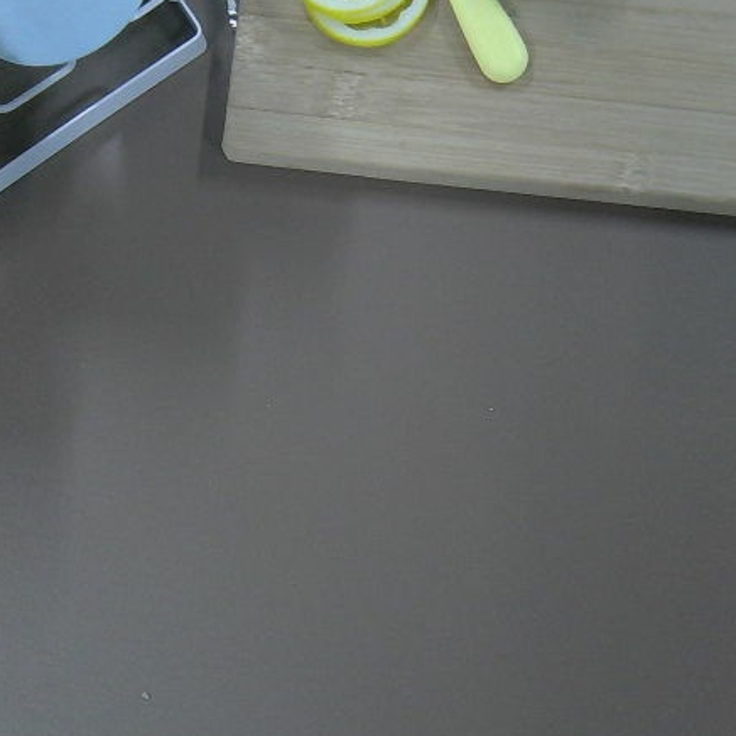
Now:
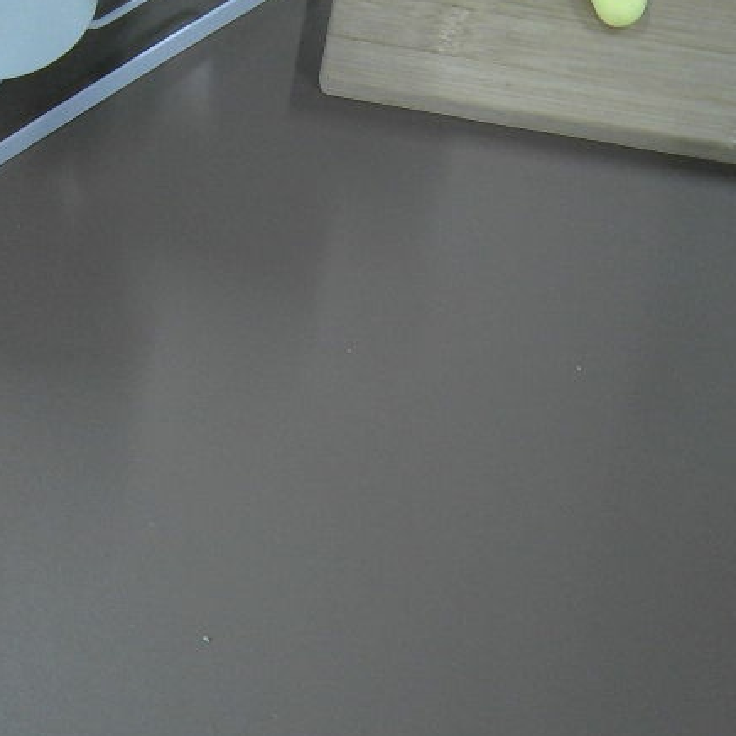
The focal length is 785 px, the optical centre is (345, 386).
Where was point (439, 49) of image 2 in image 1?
[335, 114]
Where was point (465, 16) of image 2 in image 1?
[357, 81]
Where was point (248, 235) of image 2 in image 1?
[165, 300]
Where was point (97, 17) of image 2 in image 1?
[3, 103]
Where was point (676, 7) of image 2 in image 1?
[558, 60]
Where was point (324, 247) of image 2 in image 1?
[239, 307]
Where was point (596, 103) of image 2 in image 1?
[488, 156]
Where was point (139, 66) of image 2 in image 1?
[51, 146]
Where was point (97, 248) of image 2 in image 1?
[19, 322]
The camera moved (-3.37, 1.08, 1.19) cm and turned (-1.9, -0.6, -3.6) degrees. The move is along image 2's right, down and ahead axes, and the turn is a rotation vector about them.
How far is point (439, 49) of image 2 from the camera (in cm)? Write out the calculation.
Match in image 1: (335, 114)
Lens distortion: small
With the camera's turn undone = (335, 114) rotated by (1.9, 0.6, 3.6) degrees = (361, 85)
Parallax in x = 361 - 439 = -78 px
Pixels from centre = 361 - 345 = 16 px
Depth = (focal length · move right - pixels from centre · move ahead) / parallax = (785 · (-3.37) - 16 · 1.19) / (-78) = (-2645.45 - 19.04) / (-78) = -2664.49 / (-78) = 34.2 cm
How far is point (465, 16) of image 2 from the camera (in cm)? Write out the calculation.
Match in image 1: (357, 81)
Lens distortion: small
With the camera's turn undone = (357, 81) rotated by (1.9, 0.6, 3.6) degrees = (386, 52)
Parallax in x = 386 - 465 = -79 px
Pixels from centre = 386 - 345 = 41 px
Depth = (focal length · move right - pixels from centre · move ahead) / parallax = (785 · (-3.37) - 41 · 1.19) / (-79) = (-2645.45 - 48.79) / (-79) = -2694.24 / (-79) = 34.1 cm
